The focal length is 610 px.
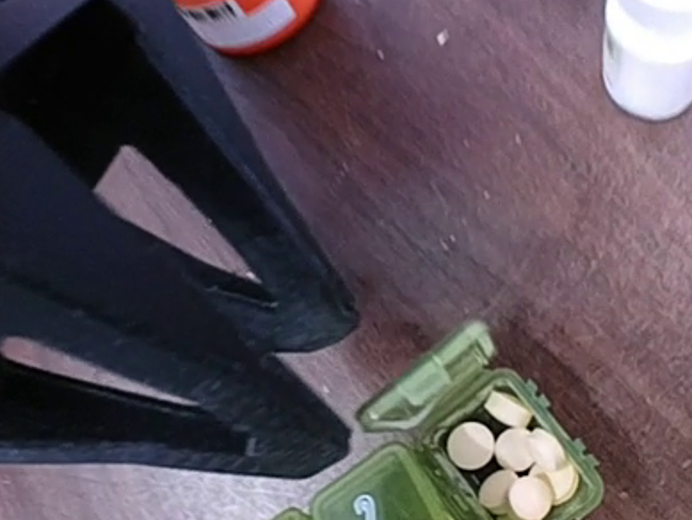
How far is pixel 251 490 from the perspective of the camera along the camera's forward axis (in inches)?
6.53

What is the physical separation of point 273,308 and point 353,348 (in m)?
0.054

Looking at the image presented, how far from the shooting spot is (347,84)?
0.645 feet

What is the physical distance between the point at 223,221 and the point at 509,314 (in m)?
0.086

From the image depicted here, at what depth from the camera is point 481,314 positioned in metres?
0.162

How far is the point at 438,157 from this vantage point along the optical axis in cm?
17.9

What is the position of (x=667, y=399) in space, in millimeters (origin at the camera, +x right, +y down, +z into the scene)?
(84, 36, 139)

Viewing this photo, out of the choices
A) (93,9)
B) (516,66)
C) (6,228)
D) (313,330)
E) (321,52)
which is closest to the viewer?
(6,228)

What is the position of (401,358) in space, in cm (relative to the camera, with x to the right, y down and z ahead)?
(1.5, 2.7, 16.5)

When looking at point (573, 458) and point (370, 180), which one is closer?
point (573, 458)

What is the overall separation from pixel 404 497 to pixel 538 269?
7.3 cm

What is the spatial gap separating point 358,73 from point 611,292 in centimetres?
10.7

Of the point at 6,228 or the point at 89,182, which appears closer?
the point at 6,228

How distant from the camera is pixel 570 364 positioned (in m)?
0.150

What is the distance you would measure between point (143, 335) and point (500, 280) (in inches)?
4.48

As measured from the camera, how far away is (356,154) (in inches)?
7.40

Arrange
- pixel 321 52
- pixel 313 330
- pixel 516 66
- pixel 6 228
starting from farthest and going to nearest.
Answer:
pixel 321 52, pixel 516 66, pixel 313 330, pixel 6 228

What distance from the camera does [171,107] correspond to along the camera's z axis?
0.313 ft

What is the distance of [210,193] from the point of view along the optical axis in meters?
0.104

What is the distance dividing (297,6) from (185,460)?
16.2cm

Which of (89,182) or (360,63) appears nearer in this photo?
(89,182)

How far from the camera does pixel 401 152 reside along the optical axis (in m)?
0.183

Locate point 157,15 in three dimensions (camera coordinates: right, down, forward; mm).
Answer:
(-32, -42, 95)
